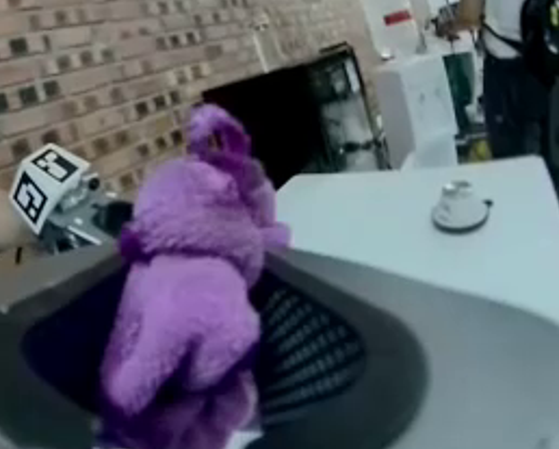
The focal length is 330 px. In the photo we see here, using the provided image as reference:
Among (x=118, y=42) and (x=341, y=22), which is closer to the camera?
(x=118, y=42)

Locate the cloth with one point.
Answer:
(185, 293)

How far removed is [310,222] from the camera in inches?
27.93

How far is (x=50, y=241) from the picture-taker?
0.34m

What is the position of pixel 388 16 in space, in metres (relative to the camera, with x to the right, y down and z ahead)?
(0.621, -0.997, 1.456)

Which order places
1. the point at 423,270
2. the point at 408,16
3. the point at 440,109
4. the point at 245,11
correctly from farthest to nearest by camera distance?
1. the point at 440,109
2. the point at 408,16
3. the point at 245,11
4. the point at 423,270

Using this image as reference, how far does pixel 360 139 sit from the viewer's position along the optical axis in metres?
1.05

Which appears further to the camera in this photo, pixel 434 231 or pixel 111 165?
pixel 111 165

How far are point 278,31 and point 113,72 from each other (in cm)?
90.4

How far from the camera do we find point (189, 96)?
0.97 meters

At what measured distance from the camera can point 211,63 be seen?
102.9 centimetres

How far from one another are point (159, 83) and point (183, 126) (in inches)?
6.35

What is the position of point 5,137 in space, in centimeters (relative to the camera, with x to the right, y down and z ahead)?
(-60.9, -14.5, 56.0)

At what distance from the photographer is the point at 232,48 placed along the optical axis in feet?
3.64

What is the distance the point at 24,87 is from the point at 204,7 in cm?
71.8

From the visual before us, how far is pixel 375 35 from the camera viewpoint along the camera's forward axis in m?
1.55

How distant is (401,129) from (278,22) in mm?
855

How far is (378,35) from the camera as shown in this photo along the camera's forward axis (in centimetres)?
155.3
